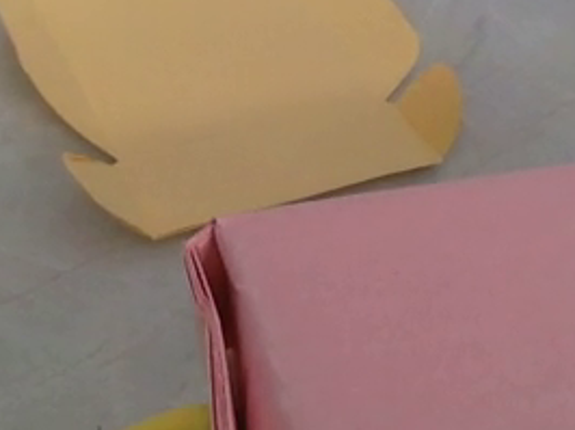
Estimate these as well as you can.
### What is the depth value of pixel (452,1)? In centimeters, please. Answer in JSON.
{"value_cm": 47.9}

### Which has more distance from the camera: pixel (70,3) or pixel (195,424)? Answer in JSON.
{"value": "pixel (70,3)"}

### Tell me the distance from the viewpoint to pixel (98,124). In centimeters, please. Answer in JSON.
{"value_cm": 33.6}

